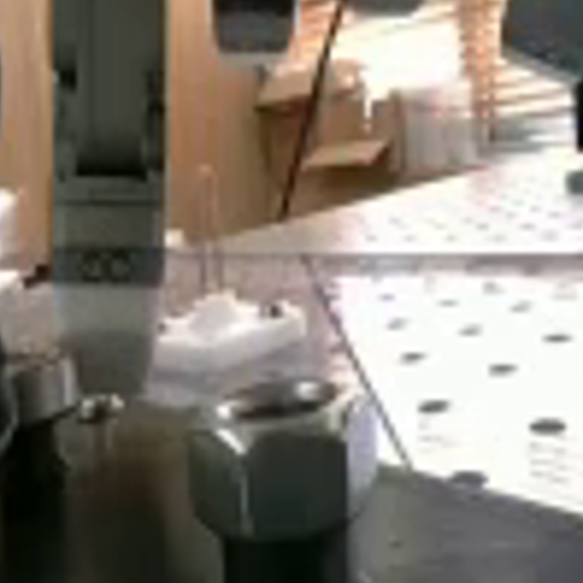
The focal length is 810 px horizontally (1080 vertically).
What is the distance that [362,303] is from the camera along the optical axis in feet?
0.887

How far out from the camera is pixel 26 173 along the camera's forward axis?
2.713 metres

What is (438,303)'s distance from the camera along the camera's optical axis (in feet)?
0.837

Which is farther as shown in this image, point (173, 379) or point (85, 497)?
point (173, 379)

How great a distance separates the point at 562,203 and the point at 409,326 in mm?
239

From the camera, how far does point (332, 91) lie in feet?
10.925

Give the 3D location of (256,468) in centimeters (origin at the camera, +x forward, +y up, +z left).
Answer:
(8.1, -1.3, 0.4)

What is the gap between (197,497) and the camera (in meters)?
0.088

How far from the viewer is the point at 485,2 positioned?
2926 mm

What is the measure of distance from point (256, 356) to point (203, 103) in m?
3.183

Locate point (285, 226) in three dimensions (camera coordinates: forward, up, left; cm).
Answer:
(53.5, 3.2, 0.5)

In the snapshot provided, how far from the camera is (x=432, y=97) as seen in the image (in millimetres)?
2960

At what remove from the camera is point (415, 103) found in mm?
2992

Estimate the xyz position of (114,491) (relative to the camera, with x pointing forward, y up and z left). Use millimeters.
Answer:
(131, -25, 29)

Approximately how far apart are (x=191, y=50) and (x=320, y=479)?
10.906ft

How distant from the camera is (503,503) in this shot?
11.0 centimetres

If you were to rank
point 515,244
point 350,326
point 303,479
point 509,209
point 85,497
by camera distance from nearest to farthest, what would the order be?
point 303,479 → point 85,497 → point 350,326 → point 515,244 → point 509,209

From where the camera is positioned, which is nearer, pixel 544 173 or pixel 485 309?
pixel 485 309

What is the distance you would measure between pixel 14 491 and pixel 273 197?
135.08 inches

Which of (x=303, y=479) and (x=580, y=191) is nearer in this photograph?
(x=303, y=479)

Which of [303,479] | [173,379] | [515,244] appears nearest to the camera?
[303,479]

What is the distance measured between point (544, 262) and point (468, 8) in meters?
2.844

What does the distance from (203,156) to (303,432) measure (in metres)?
3.294
